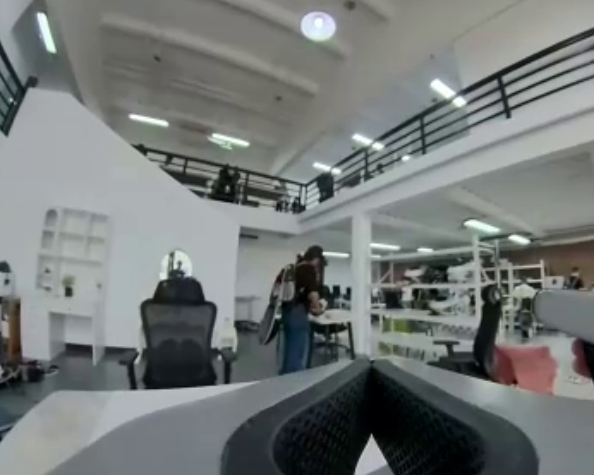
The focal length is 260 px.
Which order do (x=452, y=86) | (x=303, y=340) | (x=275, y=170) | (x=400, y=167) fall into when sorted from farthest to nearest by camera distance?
(x=275, y=170) → (x=452, y=86) → (x=400, y=167) → (x=303, y=340)

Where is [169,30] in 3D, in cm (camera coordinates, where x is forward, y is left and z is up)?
(440.1, 281.0, 408.3)

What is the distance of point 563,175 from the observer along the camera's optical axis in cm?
231.3

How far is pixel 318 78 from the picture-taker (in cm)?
559.5

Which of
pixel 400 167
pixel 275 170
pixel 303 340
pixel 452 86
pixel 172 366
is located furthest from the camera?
pixel 275 170

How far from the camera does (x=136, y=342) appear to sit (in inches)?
126.17

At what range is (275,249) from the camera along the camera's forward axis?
20.486 feet

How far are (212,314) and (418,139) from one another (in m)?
3.292

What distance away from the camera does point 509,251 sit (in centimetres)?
512.1

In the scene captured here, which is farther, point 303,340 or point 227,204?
point 227,204

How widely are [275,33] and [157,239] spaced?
14.385ft

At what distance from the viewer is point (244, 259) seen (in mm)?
5946

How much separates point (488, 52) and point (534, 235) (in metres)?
4.655

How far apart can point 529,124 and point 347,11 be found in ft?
13.164

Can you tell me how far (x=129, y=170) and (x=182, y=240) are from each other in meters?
1.246

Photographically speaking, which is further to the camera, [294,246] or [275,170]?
[275,170]

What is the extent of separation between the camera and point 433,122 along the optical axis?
3.097m

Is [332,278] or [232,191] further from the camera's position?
[332,278]

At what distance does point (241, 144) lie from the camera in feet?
25.712

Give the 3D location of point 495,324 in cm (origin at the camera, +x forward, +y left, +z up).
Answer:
(144.2, -136.9, -64.9)

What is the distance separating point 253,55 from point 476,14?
14.507 feet

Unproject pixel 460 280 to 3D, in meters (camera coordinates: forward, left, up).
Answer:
(2.438, -1.762, -0.489)

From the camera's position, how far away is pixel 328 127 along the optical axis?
18.386 ft
